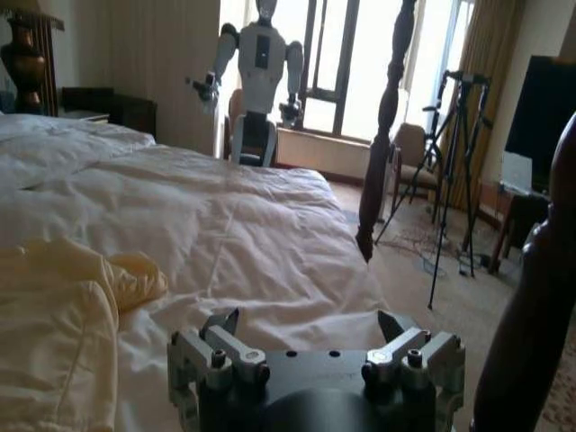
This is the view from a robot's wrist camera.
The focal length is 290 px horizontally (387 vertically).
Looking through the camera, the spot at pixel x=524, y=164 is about 262 centimetres away.
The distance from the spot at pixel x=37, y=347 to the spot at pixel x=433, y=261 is 254 centimetres.
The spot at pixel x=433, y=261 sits 242 centimetres from the camera.
